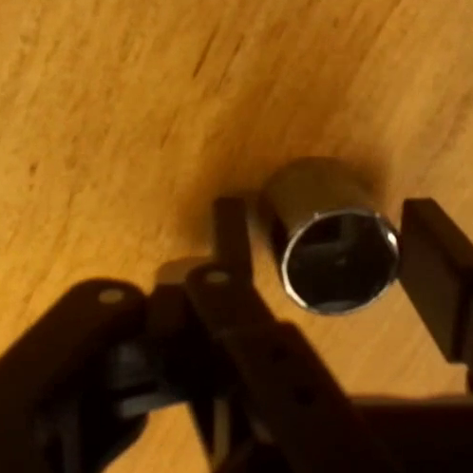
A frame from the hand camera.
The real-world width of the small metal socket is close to 1 inch.
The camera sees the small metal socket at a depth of 6 inches.
